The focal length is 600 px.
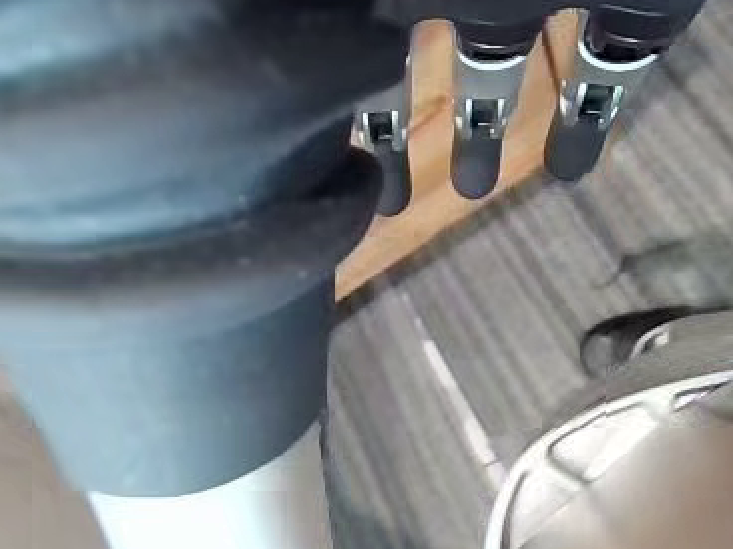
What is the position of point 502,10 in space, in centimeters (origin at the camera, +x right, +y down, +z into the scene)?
(2.1, -4.1, 9.0)

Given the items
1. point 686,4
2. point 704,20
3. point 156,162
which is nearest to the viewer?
point 156,162

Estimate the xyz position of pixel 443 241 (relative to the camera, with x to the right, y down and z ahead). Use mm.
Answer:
(81, -35, 619)

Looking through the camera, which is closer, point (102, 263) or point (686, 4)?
point (102, 263)

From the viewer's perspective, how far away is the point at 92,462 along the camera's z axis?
0.231ft

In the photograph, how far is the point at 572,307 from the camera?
1.831ft

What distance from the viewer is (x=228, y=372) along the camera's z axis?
0.210 ft

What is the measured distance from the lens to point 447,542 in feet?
1.912

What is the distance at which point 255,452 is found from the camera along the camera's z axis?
0.072 m

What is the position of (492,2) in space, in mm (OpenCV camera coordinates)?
(19, -41, 86)

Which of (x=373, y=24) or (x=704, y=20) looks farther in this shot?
(x=704, y=20)

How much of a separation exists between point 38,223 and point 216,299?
0.017 metres

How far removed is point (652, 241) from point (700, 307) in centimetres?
6.9

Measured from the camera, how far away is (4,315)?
0.193 feet

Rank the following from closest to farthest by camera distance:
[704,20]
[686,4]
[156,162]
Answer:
[156,162], [686,4], [704,20]

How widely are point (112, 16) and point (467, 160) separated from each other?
143 mm

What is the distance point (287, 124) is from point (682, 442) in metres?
0.084

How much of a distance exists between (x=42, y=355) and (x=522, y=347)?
547mm

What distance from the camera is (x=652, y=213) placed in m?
0.536

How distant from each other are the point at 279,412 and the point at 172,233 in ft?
0.084

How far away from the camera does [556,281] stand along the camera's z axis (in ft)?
1.859

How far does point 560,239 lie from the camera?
1.865ft

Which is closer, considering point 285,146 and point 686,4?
point 285,146
